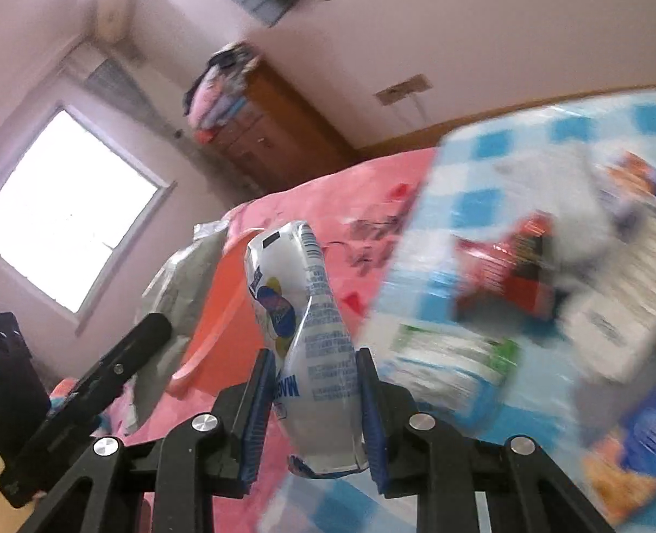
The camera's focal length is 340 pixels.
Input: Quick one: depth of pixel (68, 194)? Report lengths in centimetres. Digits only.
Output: 214
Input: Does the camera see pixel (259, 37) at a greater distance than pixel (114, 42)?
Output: no
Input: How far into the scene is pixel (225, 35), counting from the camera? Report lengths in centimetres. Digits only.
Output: 167
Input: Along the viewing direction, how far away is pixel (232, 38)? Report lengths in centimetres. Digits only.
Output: 168
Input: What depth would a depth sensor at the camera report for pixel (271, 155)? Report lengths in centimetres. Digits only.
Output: 222
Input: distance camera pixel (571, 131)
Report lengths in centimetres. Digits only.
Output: 29
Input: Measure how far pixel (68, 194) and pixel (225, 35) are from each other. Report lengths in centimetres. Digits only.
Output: 181
